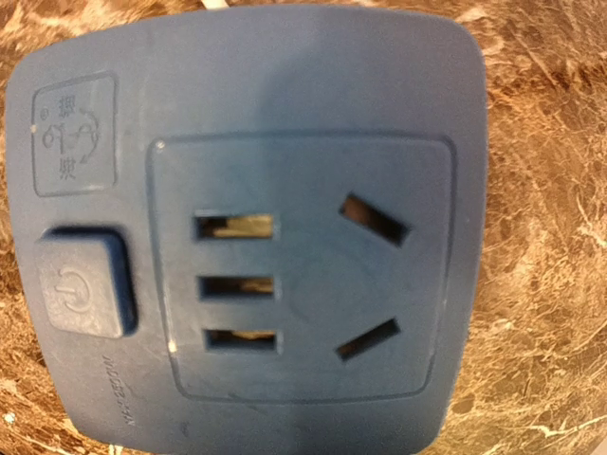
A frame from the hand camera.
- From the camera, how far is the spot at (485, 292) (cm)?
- 13.6 cm
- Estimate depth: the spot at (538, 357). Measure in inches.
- 5.9 in
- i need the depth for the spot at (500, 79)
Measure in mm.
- 111 mm
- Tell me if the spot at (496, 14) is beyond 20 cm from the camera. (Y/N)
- N
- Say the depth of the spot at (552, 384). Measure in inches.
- 6.2 in
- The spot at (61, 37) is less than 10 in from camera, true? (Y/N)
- Y
